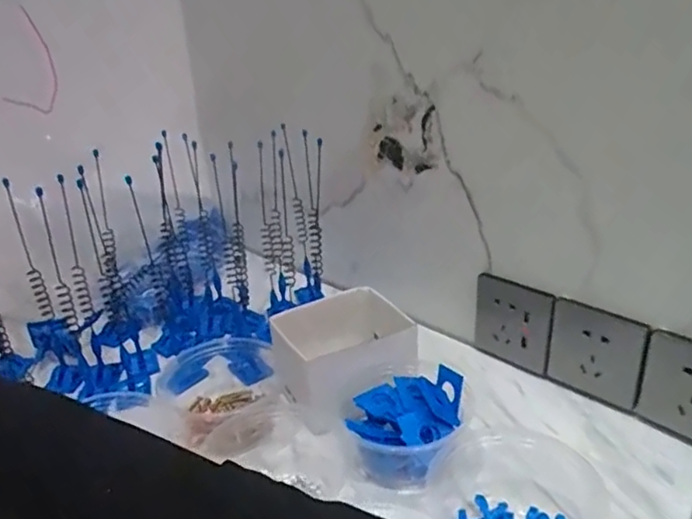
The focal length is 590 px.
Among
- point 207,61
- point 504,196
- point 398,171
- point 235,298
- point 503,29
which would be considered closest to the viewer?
point 503,29

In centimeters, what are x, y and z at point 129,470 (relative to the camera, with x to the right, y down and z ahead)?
(-9.5, 9.2, 26.0)

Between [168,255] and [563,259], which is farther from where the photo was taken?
[168,255]

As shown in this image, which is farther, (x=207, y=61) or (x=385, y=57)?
(x=207, y=61)

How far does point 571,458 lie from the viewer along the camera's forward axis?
1.562ft

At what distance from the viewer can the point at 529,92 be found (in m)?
0.519

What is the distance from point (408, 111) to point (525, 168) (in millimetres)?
134

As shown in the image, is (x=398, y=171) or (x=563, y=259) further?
(x=398, y=171)

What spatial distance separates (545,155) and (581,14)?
0.395 feet

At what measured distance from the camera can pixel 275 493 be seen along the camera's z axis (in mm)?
279

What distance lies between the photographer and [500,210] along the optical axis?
1.896 ft

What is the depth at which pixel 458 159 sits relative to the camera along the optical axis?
584 millimetres

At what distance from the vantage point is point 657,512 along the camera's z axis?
18.32 inches

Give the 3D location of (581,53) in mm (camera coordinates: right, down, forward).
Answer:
(189, -166, 478)

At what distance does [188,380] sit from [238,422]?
144mm

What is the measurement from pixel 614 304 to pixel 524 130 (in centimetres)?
17.4

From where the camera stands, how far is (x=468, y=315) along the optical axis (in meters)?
0.642

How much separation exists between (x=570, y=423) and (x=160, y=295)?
18.79 inches

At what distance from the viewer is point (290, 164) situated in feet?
2.165

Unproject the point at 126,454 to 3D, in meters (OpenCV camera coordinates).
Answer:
(-0.095, 0.084, 0.257)

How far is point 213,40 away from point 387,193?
37.9 centimetres

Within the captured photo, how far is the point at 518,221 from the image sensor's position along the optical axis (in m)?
0.569

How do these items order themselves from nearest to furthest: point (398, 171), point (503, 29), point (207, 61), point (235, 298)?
1. point (503, 29)
2. point (398, 171)
3. point (235, 298)
4. point (207, 61)
